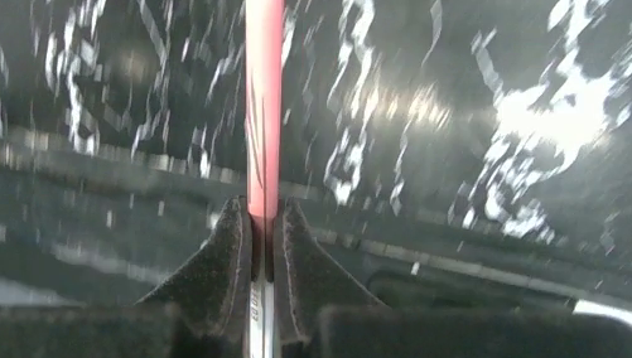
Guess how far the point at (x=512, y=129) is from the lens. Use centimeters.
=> About 34.2 centimeters from the camera.
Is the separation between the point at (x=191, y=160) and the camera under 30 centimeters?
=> No
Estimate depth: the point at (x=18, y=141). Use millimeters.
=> It's roughly 443 millimeters from the lens.
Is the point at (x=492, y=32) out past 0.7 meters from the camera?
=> No
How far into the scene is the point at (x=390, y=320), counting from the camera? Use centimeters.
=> 3.4 centimeters from the camera.
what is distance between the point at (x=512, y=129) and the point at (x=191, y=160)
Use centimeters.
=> They're about 22.4 centimeters apart.
